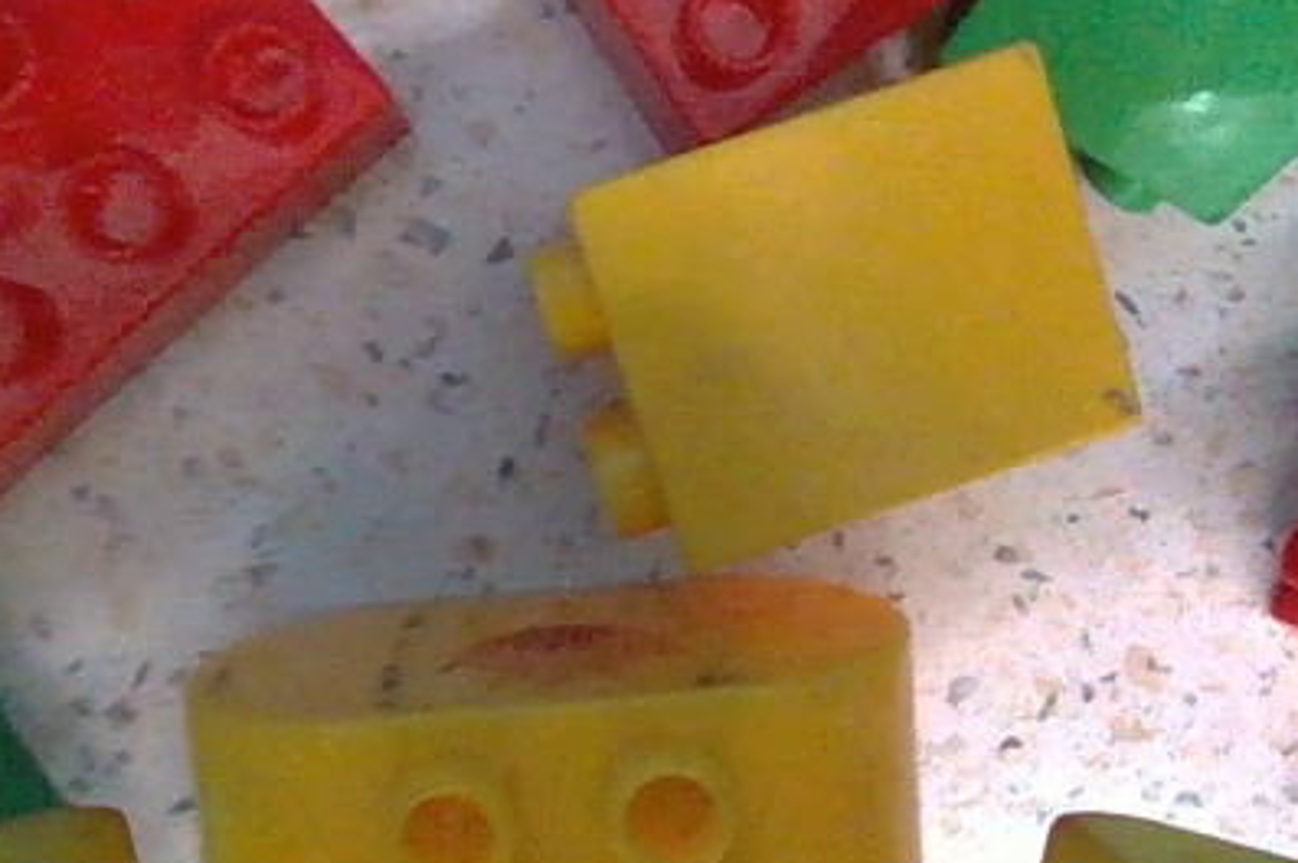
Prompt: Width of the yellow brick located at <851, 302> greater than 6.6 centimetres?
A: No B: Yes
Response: A: No

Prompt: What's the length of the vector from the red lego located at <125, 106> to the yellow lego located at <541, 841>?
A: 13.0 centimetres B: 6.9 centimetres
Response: B: 6.9 centimetres

